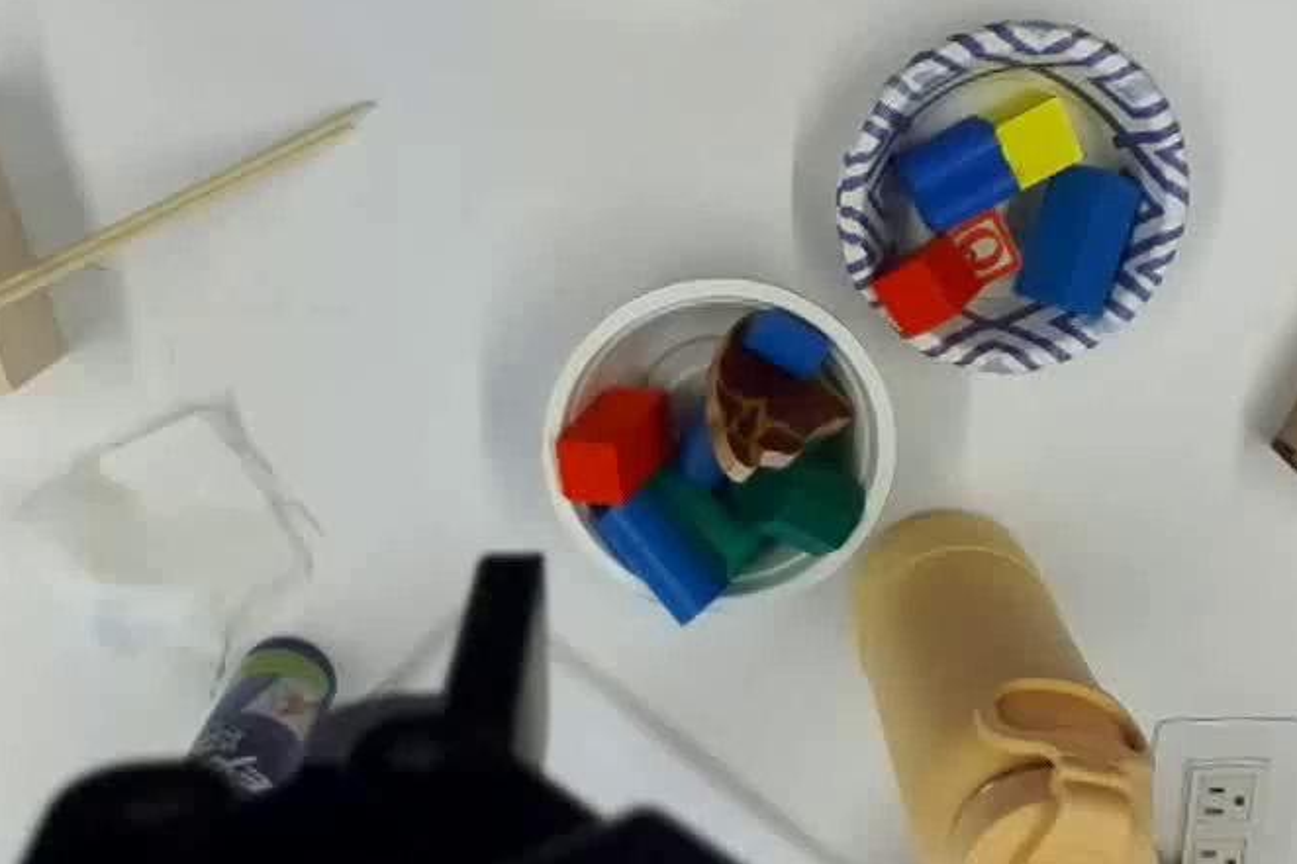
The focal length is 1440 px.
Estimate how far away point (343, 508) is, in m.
0.687
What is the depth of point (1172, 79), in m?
0.620
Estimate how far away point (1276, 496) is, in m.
0.689
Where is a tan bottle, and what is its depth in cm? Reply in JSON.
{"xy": [1017, 749], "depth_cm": 51.0}
